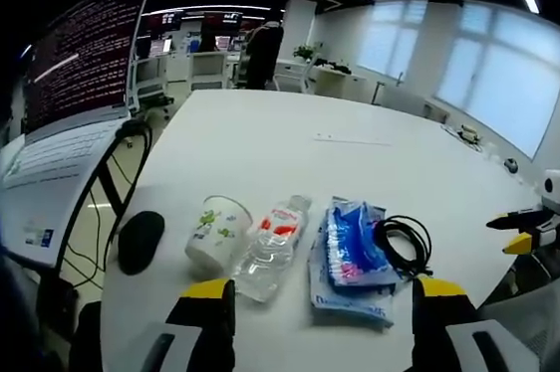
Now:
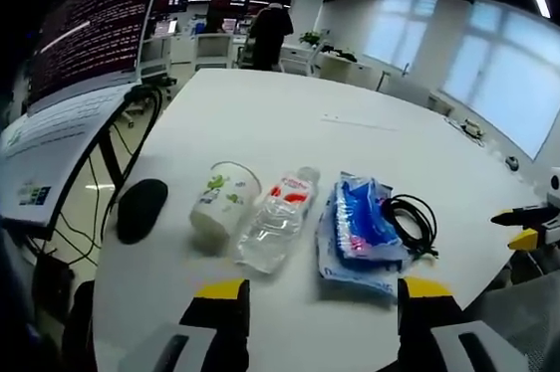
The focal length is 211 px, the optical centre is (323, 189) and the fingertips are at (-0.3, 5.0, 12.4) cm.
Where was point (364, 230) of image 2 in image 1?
[356, 256]
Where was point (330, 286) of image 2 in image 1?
[322, 313]
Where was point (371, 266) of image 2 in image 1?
[363, 290]
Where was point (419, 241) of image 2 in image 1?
[412, 262]
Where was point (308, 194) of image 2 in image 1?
[298, 224]
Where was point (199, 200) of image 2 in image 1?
[193, 235]
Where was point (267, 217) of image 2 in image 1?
[258, 249]
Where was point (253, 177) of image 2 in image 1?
[243, 210]
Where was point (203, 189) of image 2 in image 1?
[196, 224]
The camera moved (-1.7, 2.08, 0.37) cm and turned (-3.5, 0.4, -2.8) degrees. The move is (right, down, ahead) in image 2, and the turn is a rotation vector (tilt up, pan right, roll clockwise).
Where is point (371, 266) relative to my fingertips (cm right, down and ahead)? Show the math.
In image 1: (363, 290)
Lens distortion: small
With the camera's turn undone = (363, 290) rotated by (3.5, -0.4, 2.8) degrees = (356, 276)
Shift in x = 356 - 371 = -15 px
Pixels from centre = 356 - 323 = 33 px
Depth = (focal length * move right - pixels from centre * move ahead) / shift = (211 * (-1.7) - 33 * 0.37) / (-15) = (-358.7 - 12.21) / (-15) = -370.91 / (-15) = 24.7 cm
Right of the camera ~ 5.9 cm
Down from the camera ~ 9.6 cm
From the fingertips = (right, down, depth) - fingertips = (5.9, 9.6, 24.7) - (-0.3, 5.0, 12.4) = (6.2, 4.6, 12.3) cm
Between the fingers? no
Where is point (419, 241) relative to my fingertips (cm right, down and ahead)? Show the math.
In image 1: (412, 262)
Lens distortion: large, but it has little effect on this depth
With the camera's turn undone = (412, 262) rotated by (3.5, -0.4, 2.8) degrees = (405, 252)
Shift in x = 405 - 419 = -14 px
Pixels from centre = 405 - 323 = 82 px
Depth = (focal length * move right - pixels from centre * move ahead) / shift = (211 * (-1.7) - 82 * 0.37) / (-14) = (-358.7 - 30.34) / (-14) = -389.04 / (-14) = 27.8 cm
Right of the camera ~ 13.8 cm
Down from the camera ~ 7.6 cm
From the fingertips = (right, down, depth) - fingertips = (13.8, 7.6, 27.8) - (-0.3, 5.0, 12.4) = (14.1, 2.6, 15.4) cm
Between the fingers? no
